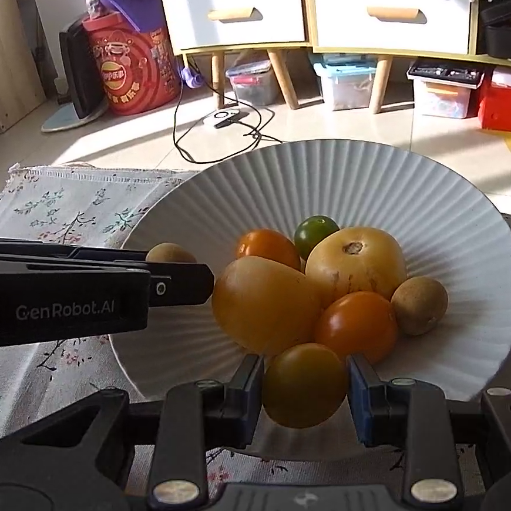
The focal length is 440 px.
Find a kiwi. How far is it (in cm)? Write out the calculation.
Position in the image: (420, 302)
Edges: (413, 277), (429, 330)
Size in pixels = √((429 − 413)² + (330 − 277)²) = 55 px
True size ≈ 2.5 cm
Depth = focal length × true size / size in pixels = 440 × 2.5 / 55 = 20.0 cm
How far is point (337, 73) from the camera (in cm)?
103.5
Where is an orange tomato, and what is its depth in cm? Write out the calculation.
Position in the image: (358, 323)
Edges: (329, 306), (392, 347)
Size in pixels = √((392 − 329)² + (347 − 306)²) = 75 px
True size ≈ 3.2 cm
Depth = focal length × true size / size in pixels = 440 × 3.2 / 75 = 18.8 cm
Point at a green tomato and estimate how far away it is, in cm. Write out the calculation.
Position in the image: (312, 231)
Edges: (296, 248), (329, 217)
Size in pixels = √((329 − 296)² + (248 − 217)²) = 45 px
True size ≈ 2.5 cm
Depth = focal length × true size / size in pixels = 440 × 2.5 / 45 = 24.4 cm
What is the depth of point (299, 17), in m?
0.920
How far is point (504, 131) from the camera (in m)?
0.988
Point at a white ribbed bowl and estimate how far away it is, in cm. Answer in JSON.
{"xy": [453, 236], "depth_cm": 22.8}
